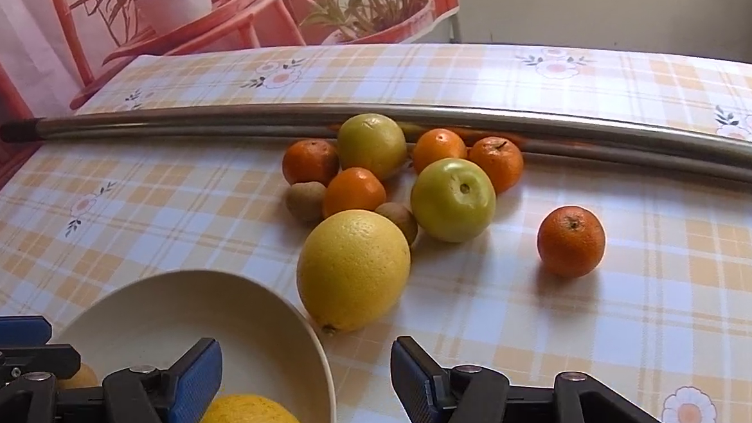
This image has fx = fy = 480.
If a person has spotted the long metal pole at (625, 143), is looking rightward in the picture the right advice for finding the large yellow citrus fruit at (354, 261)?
no

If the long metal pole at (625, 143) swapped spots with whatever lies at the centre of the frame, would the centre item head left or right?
right

